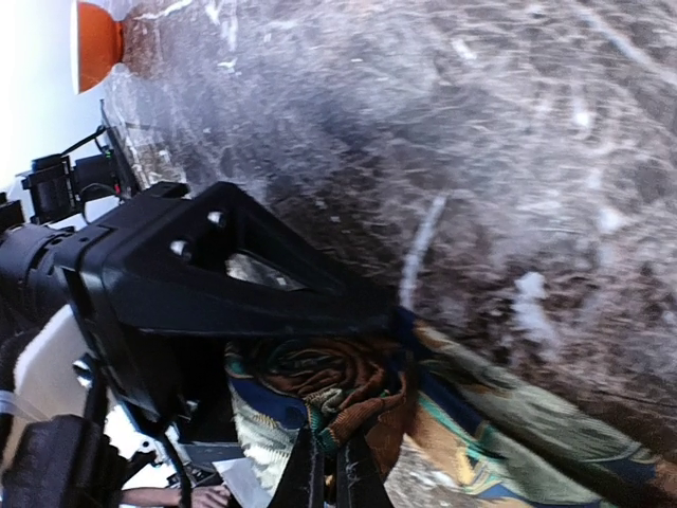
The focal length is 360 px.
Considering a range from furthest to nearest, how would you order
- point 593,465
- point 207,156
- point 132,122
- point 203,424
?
point 132,122
point 207,156
point 203,424
point 593,465

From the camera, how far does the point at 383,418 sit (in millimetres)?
88

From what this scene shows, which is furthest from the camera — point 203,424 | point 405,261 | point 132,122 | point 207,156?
point 132,122

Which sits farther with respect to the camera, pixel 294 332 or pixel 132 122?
pixel 132 122

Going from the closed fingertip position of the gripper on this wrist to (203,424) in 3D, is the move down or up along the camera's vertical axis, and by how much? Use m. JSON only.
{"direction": "down", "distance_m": 0.021}

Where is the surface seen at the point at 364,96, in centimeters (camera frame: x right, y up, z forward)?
(1.0, 4.6, 9.8)

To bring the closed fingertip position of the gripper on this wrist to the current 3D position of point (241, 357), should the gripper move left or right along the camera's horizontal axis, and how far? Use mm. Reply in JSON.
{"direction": "left", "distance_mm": 27}

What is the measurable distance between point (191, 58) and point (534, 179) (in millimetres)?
196

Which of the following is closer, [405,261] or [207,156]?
[405,261]

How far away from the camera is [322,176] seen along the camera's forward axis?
4.87 inches

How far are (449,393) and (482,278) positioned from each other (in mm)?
33

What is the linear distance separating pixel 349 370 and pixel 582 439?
0.221ft

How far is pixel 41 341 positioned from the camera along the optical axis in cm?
10.1

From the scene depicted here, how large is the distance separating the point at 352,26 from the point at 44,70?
2.338ft

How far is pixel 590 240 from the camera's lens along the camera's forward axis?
6.2 centimetres

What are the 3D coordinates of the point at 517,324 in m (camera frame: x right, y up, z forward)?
(0.047, -0.017, 0.081)

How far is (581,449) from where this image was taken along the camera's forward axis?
6.8cm

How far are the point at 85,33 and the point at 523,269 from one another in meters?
0.431

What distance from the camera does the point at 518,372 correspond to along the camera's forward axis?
0.084m

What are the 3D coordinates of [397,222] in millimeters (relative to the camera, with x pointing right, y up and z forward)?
(20, 9, 103)

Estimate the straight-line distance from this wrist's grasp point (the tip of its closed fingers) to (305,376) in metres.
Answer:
0.020

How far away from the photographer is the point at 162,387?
0.118 meters

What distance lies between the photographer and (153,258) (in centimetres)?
8.7

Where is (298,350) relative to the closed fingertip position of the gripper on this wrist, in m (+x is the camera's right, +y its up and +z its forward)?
(-0.009, 0.023, 0.013)

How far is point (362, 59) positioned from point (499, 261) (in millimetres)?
67

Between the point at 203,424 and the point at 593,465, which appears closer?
the point at 593,465

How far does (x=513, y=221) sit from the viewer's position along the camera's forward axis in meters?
0.076
